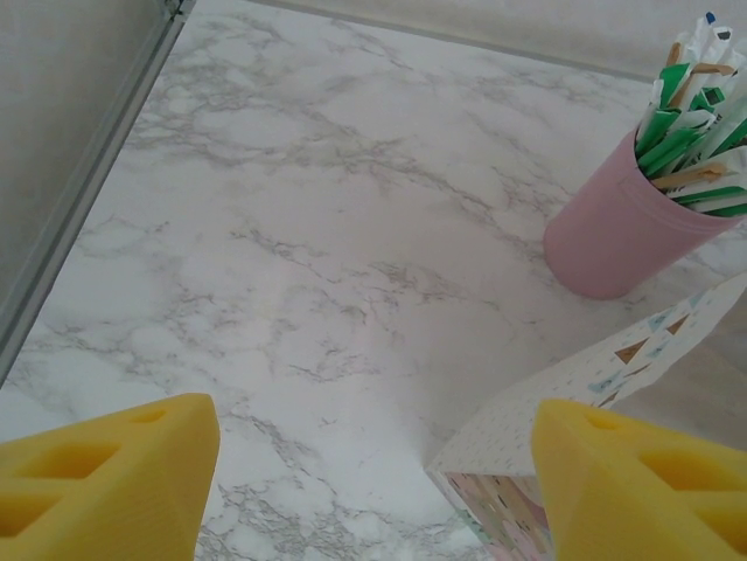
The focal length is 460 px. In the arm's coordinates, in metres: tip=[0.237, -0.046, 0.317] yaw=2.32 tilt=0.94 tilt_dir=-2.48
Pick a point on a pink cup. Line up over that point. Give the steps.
Pink cup: pixel (621, 230)
Spot straight below the gripper: (336, 467)
Offset right in the picture ≈ 0.219 m
Offset up in the picture ≈ 0.176 m
Picture right, in the arm's axes = (cos(yaw), sin(yaw)) = (cos(2.32), sin(2.32)) = (-0.681, 0.732)
Picture up, in the arm's axes = (-sin(yaw), cos(yaw)) = (-0.732, -0.681)
Move = offset right * picture right + offset up * picture up = 0.219 * (-0.681, 0.732) + 0.176 * (-0.732, -0.681) = (-0.278, 0.040) m
New position = tip + move = (0.237, -0.046) + (-0.278, 0.040) = (-0.041, -0.006) m
Distance to move = sqrt((-0.278)^2 + 0.040^2) = 0.281 m
Lined up to begin with (within 0.02 m)? 0.281 >= 0.02, so no
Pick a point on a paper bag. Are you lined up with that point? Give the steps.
Paper bag: pixel (483, 470)
Spot straight below the gripper: (336, 467)
Offset right in the picture ≈ 0.072 m
Offset up in the picture ≈ -0.005 m
Picture right, in the arm's axes = (cos(yaw), sin(yaw)) = (cos(2.32), sin(2.32)) = (-0.681, 0.732)
Picture up, in the arm's axes = (-sin(yaw), cos(yaw)) = (-0.732, -0.681)
Move = offset right * picture right + offset up * picture up = 0.072 * (-0.681, 0.732) + (-0.005) * (-0.732, -0.681) = (-0.045, 0.056) m
New position = tip + move = (0.237, -0.046) + (-0.045, 0.056) = (0.192, 0.010) m
Distance to move = sqrt((-0.045)^2 + 0.056^2) = 0.072 m
Lined up (within 0.02 m)? 0.072 >= 0.02, so no
